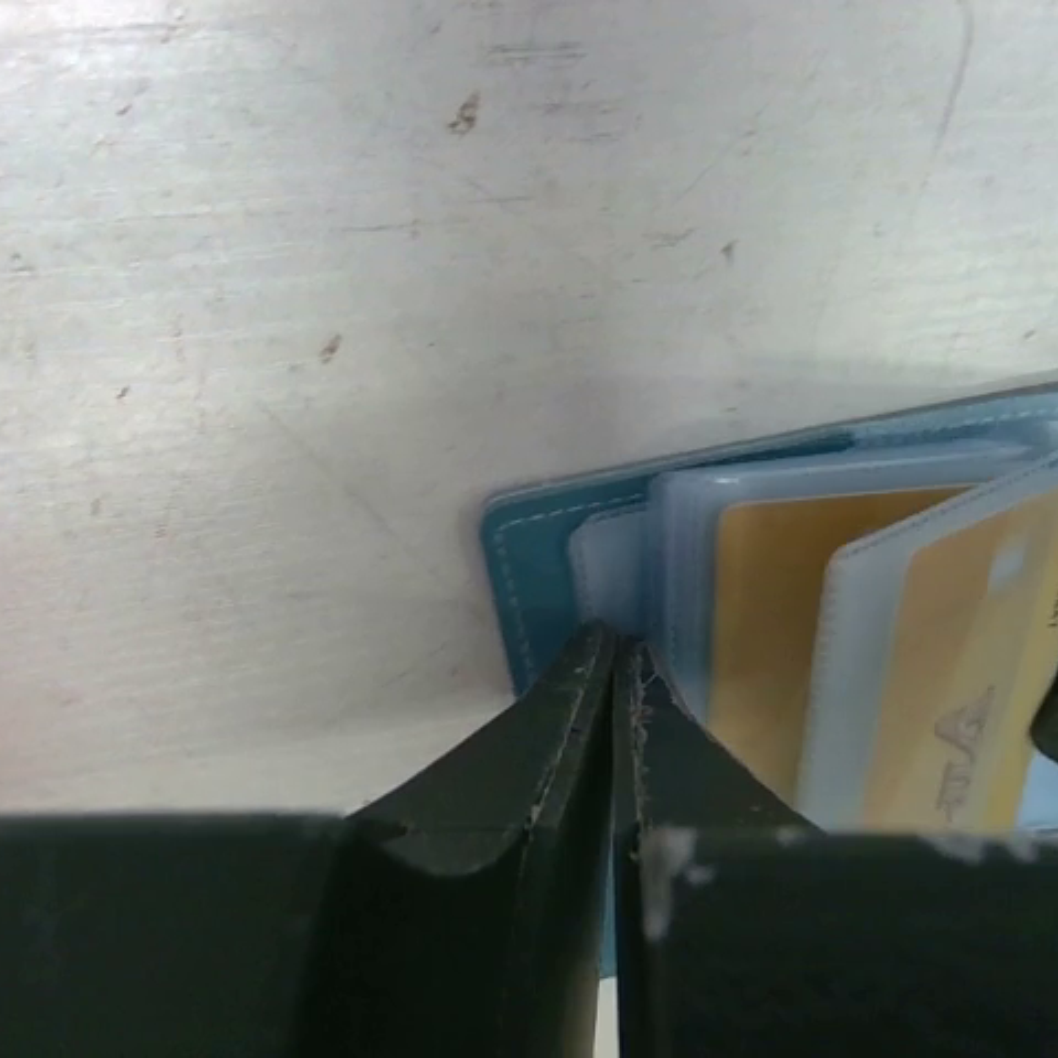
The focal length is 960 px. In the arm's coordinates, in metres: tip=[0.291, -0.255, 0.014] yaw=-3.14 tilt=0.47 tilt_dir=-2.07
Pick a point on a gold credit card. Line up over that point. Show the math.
Gold credit card: pixel (779, 534)
Spot straight below the gripper: (606, 627)
Offset right in the image ~ 0.023 m
Offset up in the image ~ 0.021 m
Image right, in the arm's axes = (cos(yaw), sin(yaw)) = (cos(-3.14), sin(-3.14)) = (-1.000, -0.002)
Image up, in the arm's axes = (-sin(yaw), cos(yaw)) = (0.002, -1.000)
Move = offset right * image right + offset up * image up = 0.023 * (-1.000, -0.002) + 0.021 * (0.002, -1.000) = (-0.023, -0.021) m
Target = tip + move = (0.291, -0.255) + (-0.023, -0.021) = (0.268, -0.276) m
Length of the move = sqrt((-0.023)**2 + (-0.021)**2) = 0.031 m
Lined up before moving (within 0.02 m)? 0.031 >= 0.02, so no
